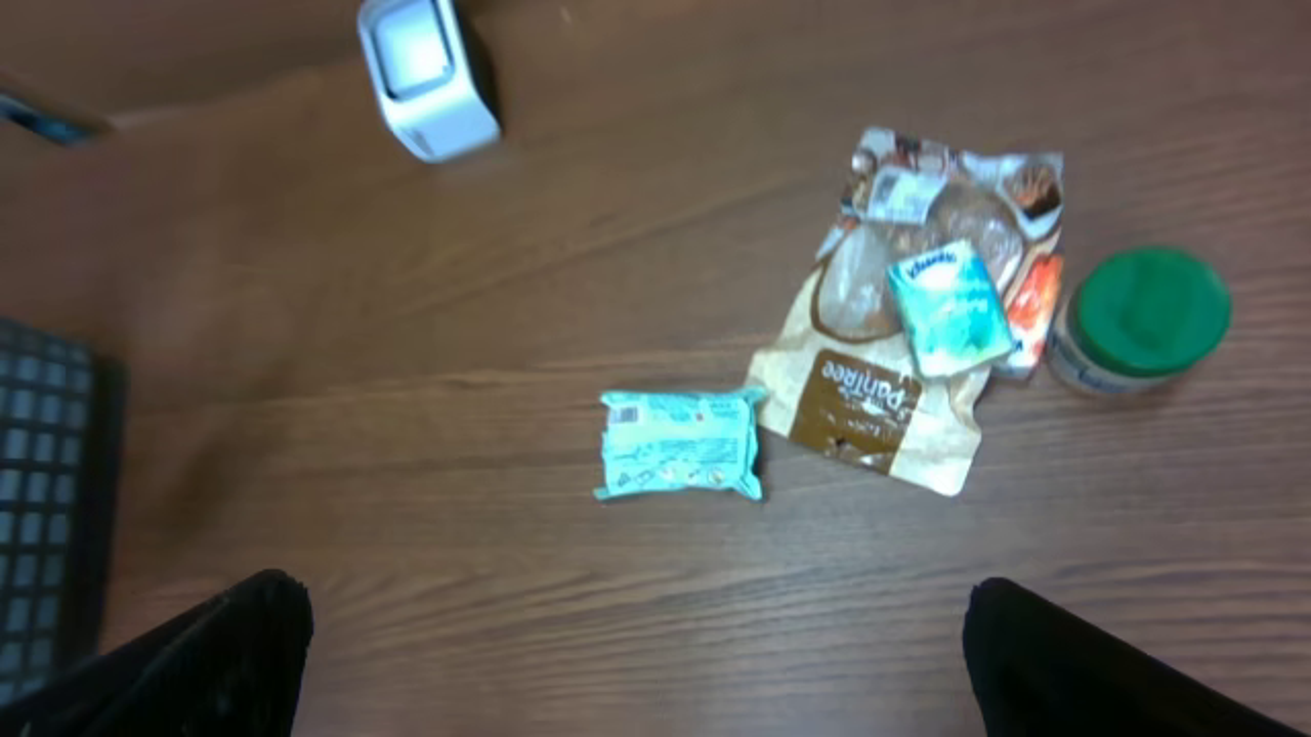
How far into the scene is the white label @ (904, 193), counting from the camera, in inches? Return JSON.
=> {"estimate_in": 17.7}
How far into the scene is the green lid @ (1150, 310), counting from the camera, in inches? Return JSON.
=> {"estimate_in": 13.2}
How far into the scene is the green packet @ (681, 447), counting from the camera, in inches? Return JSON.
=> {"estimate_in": 18.1}
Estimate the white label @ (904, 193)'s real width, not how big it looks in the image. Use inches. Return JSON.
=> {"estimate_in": 1.7}
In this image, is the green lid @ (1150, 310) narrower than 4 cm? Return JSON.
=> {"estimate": false}
